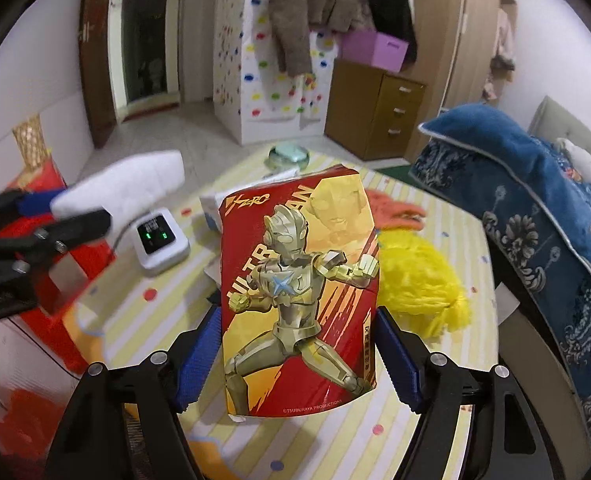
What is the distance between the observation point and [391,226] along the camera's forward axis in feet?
0.720

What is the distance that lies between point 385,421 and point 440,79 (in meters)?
1.619

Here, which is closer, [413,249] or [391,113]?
[413,249]

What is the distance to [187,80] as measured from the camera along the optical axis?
2.189 m

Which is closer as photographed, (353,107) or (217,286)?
(217,286)

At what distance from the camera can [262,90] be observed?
121.5 centimetres

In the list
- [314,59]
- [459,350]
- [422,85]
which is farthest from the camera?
[314,59]

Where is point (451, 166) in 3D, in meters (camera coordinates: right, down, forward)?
(0.366, -0.177, 0.467)

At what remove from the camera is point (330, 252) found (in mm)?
109

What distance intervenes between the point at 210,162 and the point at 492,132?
1296mm

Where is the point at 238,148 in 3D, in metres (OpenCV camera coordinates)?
(-0.354, -0.572, 1.401)

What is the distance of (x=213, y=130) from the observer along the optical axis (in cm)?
163.2

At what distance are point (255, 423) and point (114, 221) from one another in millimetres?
168

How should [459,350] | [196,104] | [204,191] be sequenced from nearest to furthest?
1. [459,350]
2. [204,191]
3. [196,104]

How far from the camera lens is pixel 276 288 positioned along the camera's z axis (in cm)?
10.5

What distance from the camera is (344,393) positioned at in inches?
3.39

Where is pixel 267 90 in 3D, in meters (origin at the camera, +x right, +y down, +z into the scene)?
(-0.167, -0.878, 1.223)

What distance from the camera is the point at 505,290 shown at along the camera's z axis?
0.404 m

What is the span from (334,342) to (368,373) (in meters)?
0.023

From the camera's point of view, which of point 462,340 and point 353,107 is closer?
point 462,340

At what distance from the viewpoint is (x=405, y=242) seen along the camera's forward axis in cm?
20.1

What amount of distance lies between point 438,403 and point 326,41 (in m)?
1.681

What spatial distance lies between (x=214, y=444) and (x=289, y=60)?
1390 mm
